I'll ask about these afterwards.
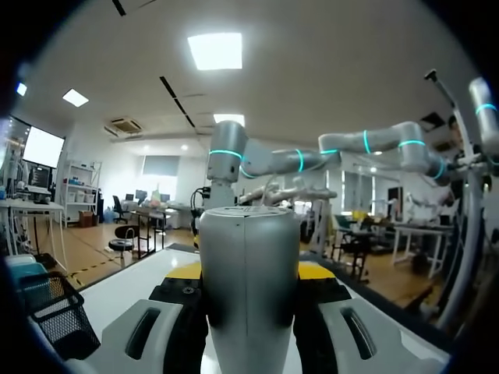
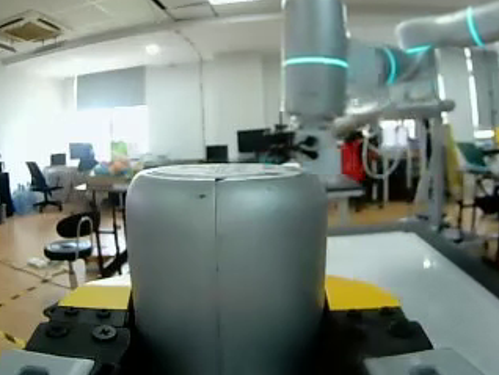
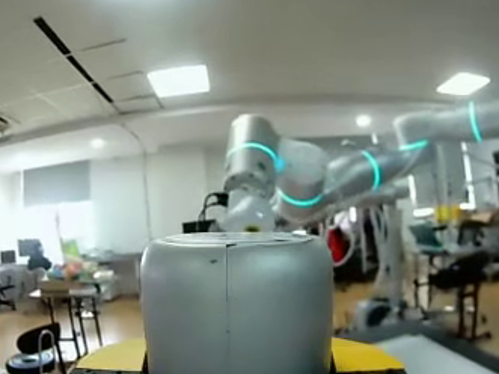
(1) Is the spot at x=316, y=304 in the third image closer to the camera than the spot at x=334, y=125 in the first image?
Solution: Yes.
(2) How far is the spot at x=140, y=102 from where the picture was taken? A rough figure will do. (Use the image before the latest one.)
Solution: 16 feet.
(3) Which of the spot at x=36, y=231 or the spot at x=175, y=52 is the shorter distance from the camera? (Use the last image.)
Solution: The spot at x=175, y=52.
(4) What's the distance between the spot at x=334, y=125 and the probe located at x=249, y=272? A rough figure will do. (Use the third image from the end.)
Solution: 11 feet.
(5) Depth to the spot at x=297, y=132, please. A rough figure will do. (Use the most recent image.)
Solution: 16 feet.
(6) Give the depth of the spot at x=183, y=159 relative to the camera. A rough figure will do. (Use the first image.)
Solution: 15 feet.
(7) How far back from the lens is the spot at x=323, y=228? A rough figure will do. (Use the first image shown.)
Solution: 7 feet.
